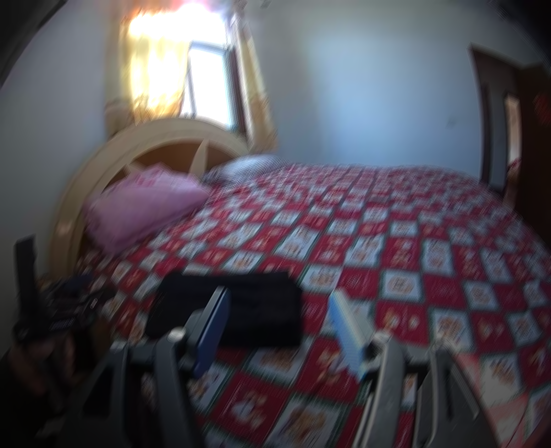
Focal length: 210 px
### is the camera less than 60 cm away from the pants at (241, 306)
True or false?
true

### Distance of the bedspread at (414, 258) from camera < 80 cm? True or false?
true

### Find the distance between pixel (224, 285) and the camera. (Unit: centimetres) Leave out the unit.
38

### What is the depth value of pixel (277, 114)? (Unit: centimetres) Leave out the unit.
230

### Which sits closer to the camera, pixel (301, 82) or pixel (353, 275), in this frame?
pixel (353, 275)

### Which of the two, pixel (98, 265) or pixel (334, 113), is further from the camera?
pixel (334, 113)

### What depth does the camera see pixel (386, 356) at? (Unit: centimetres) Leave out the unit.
6

